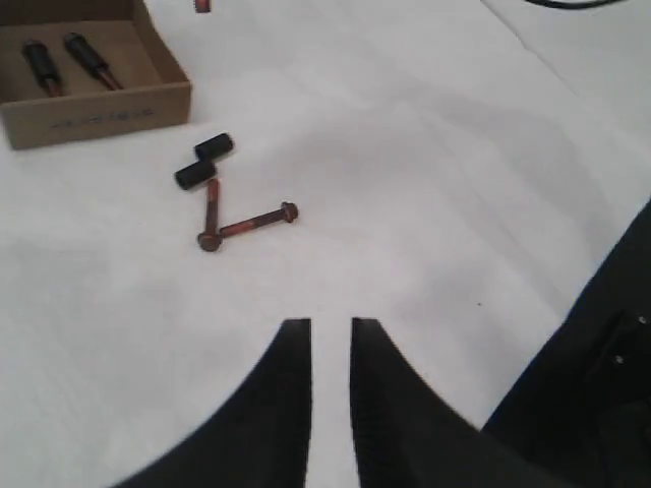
The point at (347,208): less than 200 mm from camera? Return a boolean. false
How much is the distance from the point at (292,238) to the point at (388,130), in mm? 193 mm
The point at (9,157) closer than 500 mm to the lens? Return a boolean. true
